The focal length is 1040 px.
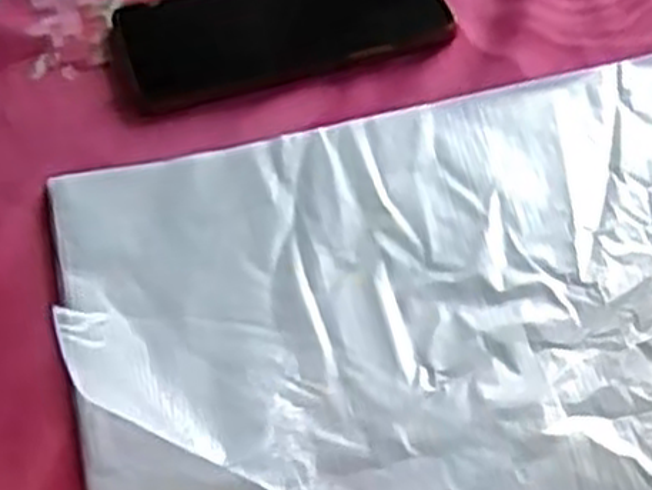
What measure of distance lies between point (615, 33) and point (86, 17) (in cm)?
26.6

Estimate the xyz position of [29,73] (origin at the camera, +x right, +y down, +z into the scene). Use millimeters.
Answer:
(-145, -83, 525)

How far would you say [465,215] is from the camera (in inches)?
17.74

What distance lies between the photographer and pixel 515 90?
1.626 ft

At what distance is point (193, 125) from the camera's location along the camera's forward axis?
488 millimetres

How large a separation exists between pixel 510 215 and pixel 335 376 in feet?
0.35

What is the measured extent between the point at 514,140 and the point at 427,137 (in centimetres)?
4.0

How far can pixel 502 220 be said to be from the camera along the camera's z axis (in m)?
0.45

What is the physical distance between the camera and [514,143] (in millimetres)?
476

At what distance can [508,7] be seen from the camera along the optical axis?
0.54 metres

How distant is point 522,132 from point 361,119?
2.94 inches

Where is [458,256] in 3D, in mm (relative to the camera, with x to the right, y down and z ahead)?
(57, 5, 439)

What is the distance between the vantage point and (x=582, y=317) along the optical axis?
0.42m

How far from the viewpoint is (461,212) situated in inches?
17.77

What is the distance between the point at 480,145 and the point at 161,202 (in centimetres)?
14.5

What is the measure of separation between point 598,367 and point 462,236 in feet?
0.27

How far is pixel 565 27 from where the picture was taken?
1.720 feet

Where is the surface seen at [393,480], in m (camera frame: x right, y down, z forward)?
(0.025, 0.088, 0.382)
